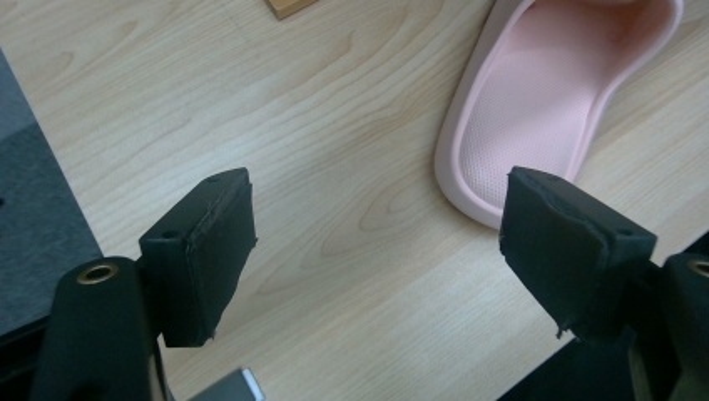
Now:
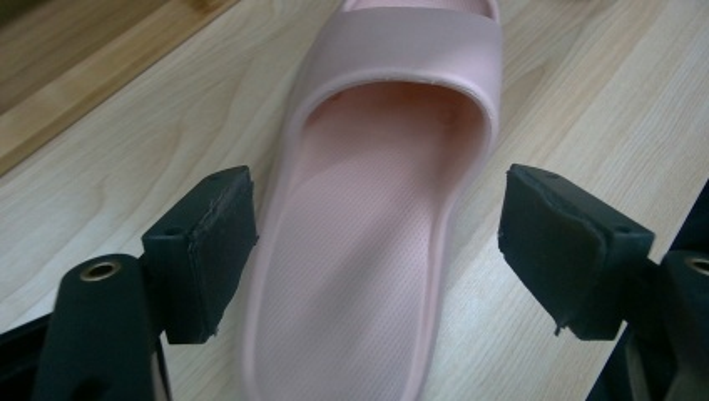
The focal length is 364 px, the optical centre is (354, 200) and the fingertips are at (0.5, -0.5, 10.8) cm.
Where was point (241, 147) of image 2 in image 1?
[448, 32]
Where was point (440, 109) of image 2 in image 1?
[610, 29]
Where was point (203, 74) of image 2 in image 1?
out of view
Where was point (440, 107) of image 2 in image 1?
[611, 30]
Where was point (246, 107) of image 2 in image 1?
[455, 6]
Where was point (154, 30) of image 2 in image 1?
out of view
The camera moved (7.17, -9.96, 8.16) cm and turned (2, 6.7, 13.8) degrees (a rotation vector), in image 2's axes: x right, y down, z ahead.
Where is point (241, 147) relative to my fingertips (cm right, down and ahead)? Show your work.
In image 1: (448, 32)
Lens distortion: small
With the camera's turn undone = (448, 32) rotated by (-2, -6.7, -13.8) degrees = (363, 38)
Disparity in x = 363 − 241 = 122 px
Pixels from centre = 363 − 354 = 9 px
Depth = (focal length × move right − pixels from centre × move ahead) ÷ disparity = (364 × 7.17 − 9 × 8.16) ÷ 122 = (2609.88 − 73.44) ÷ 122 = 2536.44 ÷ 122 = 20.8 cm
Right of the camera = (x − centre x) × depth ÷ focal length = (241 − 354) × 20.8 ÷ 364 = -6.5 cm
Down from the camera = (y − centre y) × depth ÷ focal length = (147 − 200) × 20.8 ÷ 364 = -3.0 cm
From the fingertips = (right, down, depth) − fingertips = (-6.5, -3.0, 20.8) − (0.5, -0.5, 10.8) = (-7.0, -2.5, 10.0) cm
If I closed now, would that point be between the fingertips? no
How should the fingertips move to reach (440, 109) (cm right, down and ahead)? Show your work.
In image 1: (610, 29)
Lens distortion: small
With the camera's turn undone = (610, 29) rotated by (-2, -6.7, -13.8) degrees = (506, 8)
Disparity in y = 8 − 109 = -101 px
Pixels from centre = 8 − 200 = -192 px
Depth = (focal length × move down − pixels from centre × move ahead) ÷ disparity = (364 × (-9.96) − (-192) × 8.16) ÷ (-101) = (-3625.44 − (-1566.72)) ÷ (-101) = -2058.72 ÷ (-101) = 20.4 cm
Right of the camera = (x − centre x) × depth ÷ focal length = (440 − 354) × 20.4 ÷ 364 = 4.8 cm
Down from the camera = (y − centre y) × depth ÷ focal length = (109 − 200) × 20.4 ÷ 364 = -5.1 cm
From the fingertips = (right, down, depth) − fingertips = (4.8, -5.1, 20.4) − (0.5, -0.5, 10.8) = (4.3, -4.6, 9.6) cm
If I closed now, would that point be between the fingertips? no
